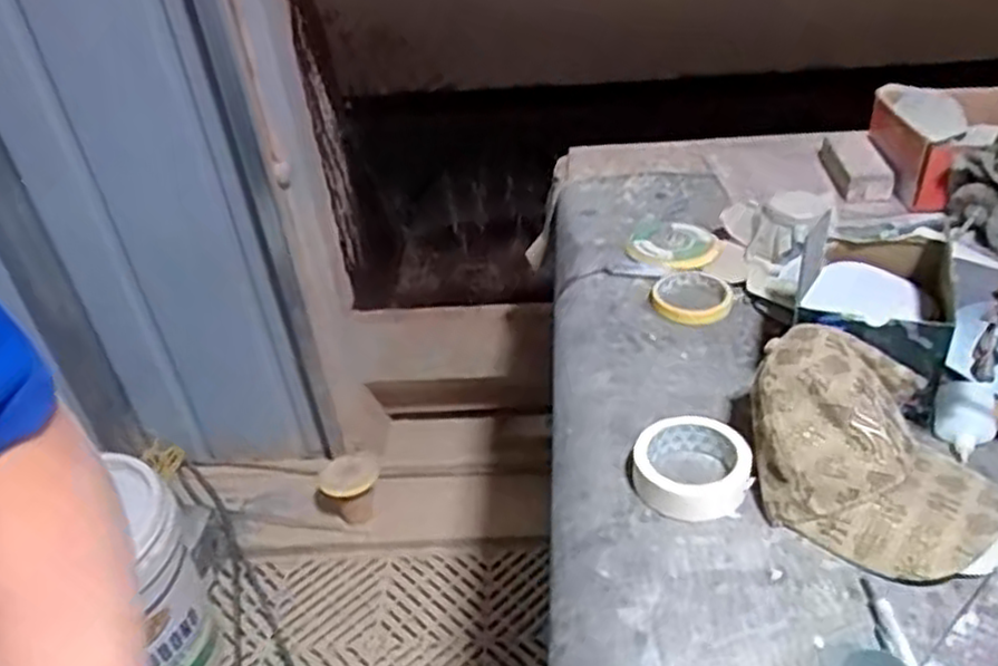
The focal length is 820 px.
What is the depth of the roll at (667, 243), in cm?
105.0
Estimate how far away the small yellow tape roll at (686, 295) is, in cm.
95.3
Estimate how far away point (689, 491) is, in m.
0.701
